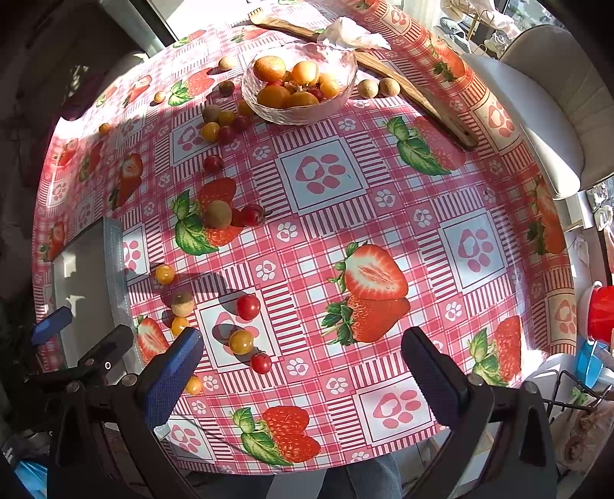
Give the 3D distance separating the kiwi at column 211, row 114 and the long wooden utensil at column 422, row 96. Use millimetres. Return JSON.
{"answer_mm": 259}
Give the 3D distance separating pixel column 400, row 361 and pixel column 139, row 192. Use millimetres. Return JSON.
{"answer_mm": 371}
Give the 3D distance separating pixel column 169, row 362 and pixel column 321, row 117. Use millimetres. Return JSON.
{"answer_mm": 241}
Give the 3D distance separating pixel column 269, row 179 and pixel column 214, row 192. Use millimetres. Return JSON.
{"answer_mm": 63}
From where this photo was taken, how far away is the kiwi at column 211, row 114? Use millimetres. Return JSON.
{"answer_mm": 232}
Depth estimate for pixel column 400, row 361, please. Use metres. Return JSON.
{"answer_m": 0.193}
